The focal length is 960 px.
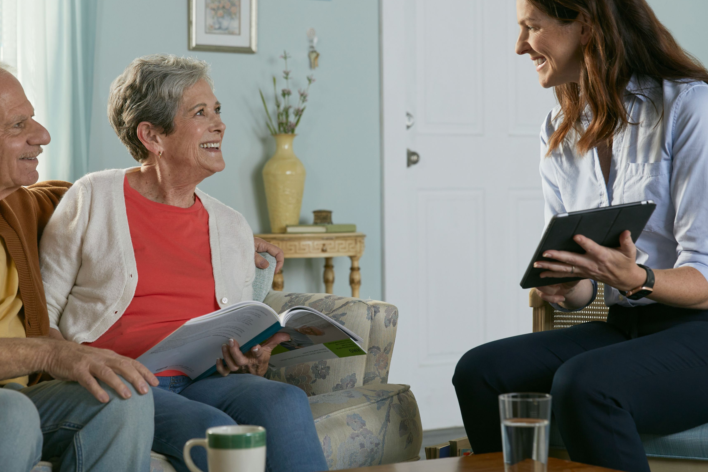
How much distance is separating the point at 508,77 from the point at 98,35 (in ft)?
5.69

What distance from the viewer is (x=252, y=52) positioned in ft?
11.6

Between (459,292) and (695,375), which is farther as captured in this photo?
(459,292)

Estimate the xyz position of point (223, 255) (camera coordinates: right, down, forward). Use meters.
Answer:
(-0.29, 0.04, 2.09)

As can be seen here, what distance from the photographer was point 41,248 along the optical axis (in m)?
1.98

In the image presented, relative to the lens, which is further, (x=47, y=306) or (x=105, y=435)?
(x=47, y=306)

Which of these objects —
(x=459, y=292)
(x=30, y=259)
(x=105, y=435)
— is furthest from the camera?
(x=459, y=292)

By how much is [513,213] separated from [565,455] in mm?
2237

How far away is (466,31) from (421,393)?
1.49 metres

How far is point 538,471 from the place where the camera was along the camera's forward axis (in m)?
1.22

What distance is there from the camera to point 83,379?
60.5 inches

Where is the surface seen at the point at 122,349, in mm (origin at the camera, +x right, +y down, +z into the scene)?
(-467, 230, 1911)

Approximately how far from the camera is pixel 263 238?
335 cm

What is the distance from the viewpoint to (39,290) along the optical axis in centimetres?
185

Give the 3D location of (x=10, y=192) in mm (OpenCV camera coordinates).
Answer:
(-691, -87, 1886)

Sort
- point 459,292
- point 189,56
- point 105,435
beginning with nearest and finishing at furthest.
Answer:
1. point 105,435
2. point 189,56
3. point 459,292

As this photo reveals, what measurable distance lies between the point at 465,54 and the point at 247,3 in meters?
0.98

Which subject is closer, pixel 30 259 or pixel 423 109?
pixel 30 259

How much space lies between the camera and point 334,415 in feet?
6.23

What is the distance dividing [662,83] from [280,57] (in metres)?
1.95

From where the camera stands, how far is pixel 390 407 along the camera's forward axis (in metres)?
1.99

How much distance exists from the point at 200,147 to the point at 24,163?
0.40m

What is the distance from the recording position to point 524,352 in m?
1.89
